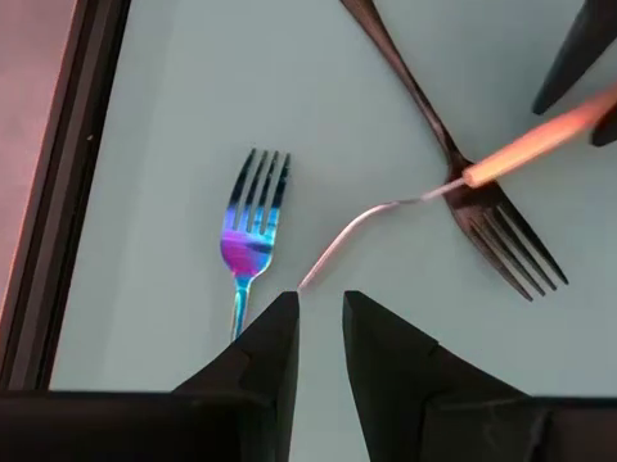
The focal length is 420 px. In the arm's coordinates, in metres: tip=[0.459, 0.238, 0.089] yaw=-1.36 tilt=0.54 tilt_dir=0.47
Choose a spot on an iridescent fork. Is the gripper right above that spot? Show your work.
Iridescent fork: pixel (251, 231)
Going straight down, the gripper lands at: (331, 308)
Gap right in the image ≈ -0.034 m
Gap up in the image ≈ 0.034 m
Image right, in the arm's axes = (cos(yaw), sin(yaw)) = (cos(-1.36), sin(-1.36)) = (0.209, -0.978)
Image up, in the arm's axes = (-sin(yaw), cos(yaw)) = (0.978, 0.209)
Move = gap right × image right + gap up × image up = -0.034 × (0.209, -0.978) + 0.034 × (0.978, 0.209) = (0.026, 0.040) m
Target = tip + move = (0.459, 0.238) + (0.026, 0.040) = (0.485, 0.278) m
Length of the move = √(0.026² + 0.040²) = 0.048 m
Lined up (within 0.02 m)? 0.048 ≥ 0.02, so no
